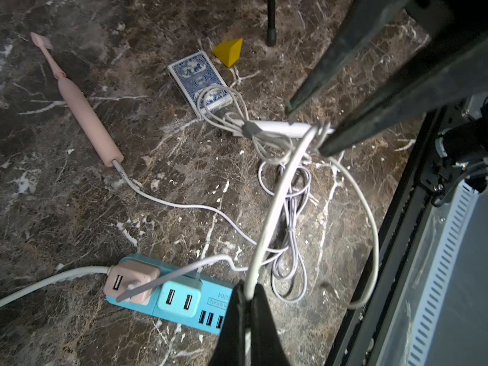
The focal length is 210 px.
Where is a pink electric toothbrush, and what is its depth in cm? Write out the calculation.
Position in the image: (78, 104)
Opposite edges: (32, 32), (113, 159)
Size in pixels = sqrt((113 - 32)^2 + (159 - 32)^2) = 151 px
True size: about 22.0 cm
Distance = focal length * true size / size in pixels = 210 * 22.0 / 151 = 30.6 cm
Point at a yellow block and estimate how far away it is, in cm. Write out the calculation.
Position in the image: (227, 51)
Opposite edges: (223, 42), (239, 57)
Size in pixels = sqrt((239 - 223)^2 + (57 - 42)^2) = 22 px
True size: about 3.5 cm
Distance = focal length * true size / size in pixels = 210 * 3.5 / 22 = 33.4 cm
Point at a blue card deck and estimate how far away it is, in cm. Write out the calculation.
Position in the image: (194, 74)
Opposite edges: (183, 94), (217, 72)
Size in pixels = sqrt((217 - 183)^2 + (94 - 72)^2) = 40 px
True size: about 6.5 cm
Distance = focal length * true size / size in pixels = 210 * 6.5 / 40 = 34.1 cm
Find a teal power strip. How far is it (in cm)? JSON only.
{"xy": [206, 321], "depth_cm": 24.4}
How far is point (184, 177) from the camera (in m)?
0.30
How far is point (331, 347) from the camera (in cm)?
29.1
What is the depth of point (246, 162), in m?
0.33
